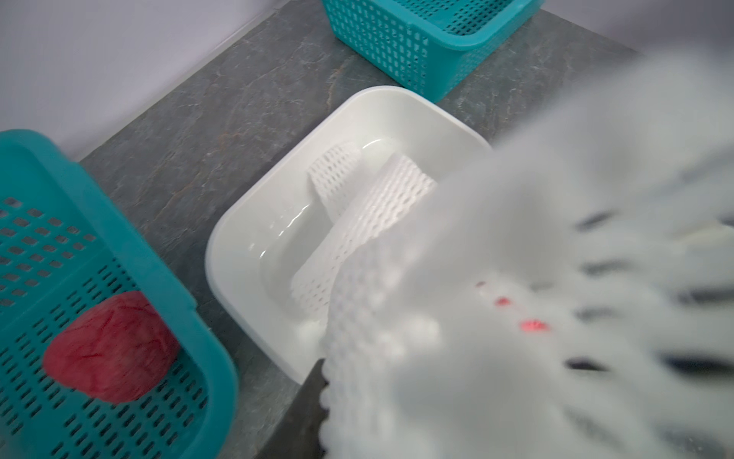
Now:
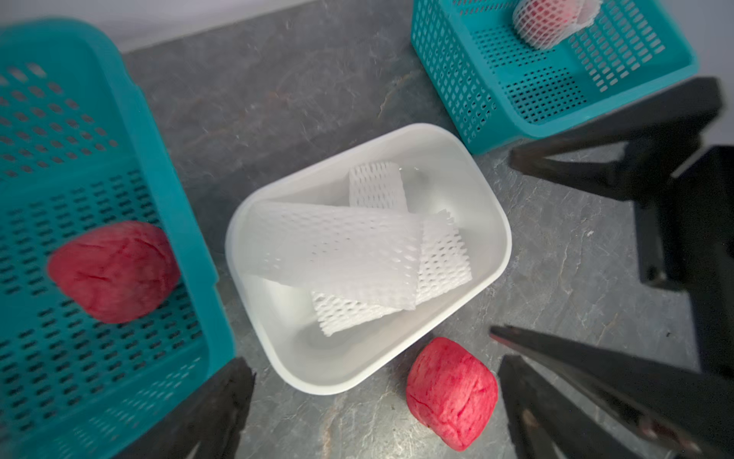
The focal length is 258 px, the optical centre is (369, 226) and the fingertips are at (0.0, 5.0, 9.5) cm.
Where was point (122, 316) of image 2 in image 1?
[132, 389]
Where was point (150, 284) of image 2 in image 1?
[147, 346]
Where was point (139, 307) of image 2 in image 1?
[145, 374]
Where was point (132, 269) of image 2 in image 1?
[123, 336]
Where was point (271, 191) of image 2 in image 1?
[234, 212]
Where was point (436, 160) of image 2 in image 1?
[394, 120]
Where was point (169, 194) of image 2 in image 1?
[126, 244]
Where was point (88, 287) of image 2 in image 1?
[82, 369]
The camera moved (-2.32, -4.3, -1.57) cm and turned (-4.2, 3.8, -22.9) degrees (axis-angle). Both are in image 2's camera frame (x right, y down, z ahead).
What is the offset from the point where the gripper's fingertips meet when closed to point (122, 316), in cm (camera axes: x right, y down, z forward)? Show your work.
Same point in image 1: (132, 389)
Lens distortion: small
Without the rotation = (132, 389) rotated by (4.2, -3.8, 22.9) degrees = (62, 264)
Disparity in x = 62 − 122 = -60 px
Pixels from centre = 62 − 369 = -307 px
Depth = (focal length × move right − pixels from centre × move ahead) ÷ disparity = (258 × (-2.32) − (-307) × (-1.57)) ÷ (-60) = (-598.56 − 481.99) ÷ (-60) = -1080.55 ÷ (-60) = 18.0 cm
Right of the camera ≈ -17.3 cm
Down from the camera ≈ 5.9 cm
Offset = (right, down, depth) − fingertips = (-17.3, 5.9, 18.0) − (0.0, 5.0, 9.5) = (-17.3, 0.9, 8.5) cm
Between the fingers? no
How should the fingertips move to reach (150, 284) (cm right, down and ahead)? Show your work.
Same point in image 1: (147, 346)
Lens distortion: small
Without the rotation = (147, 346) rotated by (4.2, -3.8, 22.9) degrees = (93, 229)
Disparity in x = 93 − 150 = -57 px
Pixels from centre = 93 − 369 = -276 px
Depth = (focal length × move right − pixels from centre × move ahead) ÷ disparity = (258 × (-2.32) − (-276) × (-1.57)) ÷ (-57) = (-598.56 − 433.32) ÷ (-57) = -1031.88 ÷ (-57) = 18.1 cm
Right of the camera ≈ -15.5 cm
Down from the camera ≈ 3.8 cm
Offset = (right, down, depth) − fingertips = (-15.5, 3.8, 18.1) − (0.0, 5.0, 9.5) = (-15.5, -1.2, 8.6) cm
Between the fingers? no
